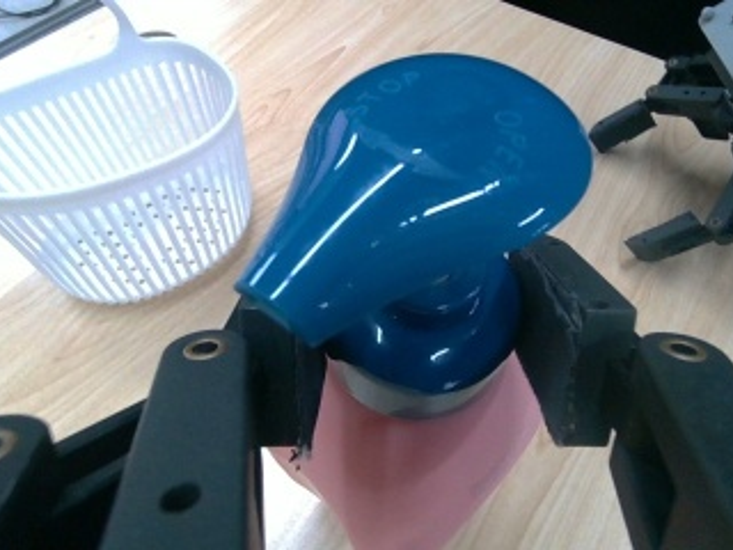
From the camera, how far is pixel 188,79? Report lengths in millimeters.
It's 285 millimeters away.
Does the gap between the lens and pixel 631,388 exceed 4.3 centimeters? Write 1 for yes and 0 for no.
1
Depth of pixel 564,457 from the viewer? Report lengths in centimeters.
Approximately 24.0 centimeters.
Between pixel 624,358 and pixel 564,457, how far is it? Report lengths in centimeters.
Around 18.7 centimeters.
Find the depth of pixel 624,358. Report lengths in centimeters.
Looks like 7.9 centimeters.
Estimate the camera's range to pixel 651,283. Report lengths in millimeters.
Somewhere near 293 millimeters.
